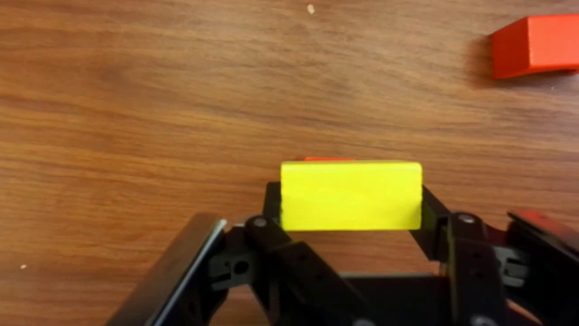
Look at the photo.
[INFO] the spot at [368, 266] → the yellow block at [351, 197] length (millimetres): 96
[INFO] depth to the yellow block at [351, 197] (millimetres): 142
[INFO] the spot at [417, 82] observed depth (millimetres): 214
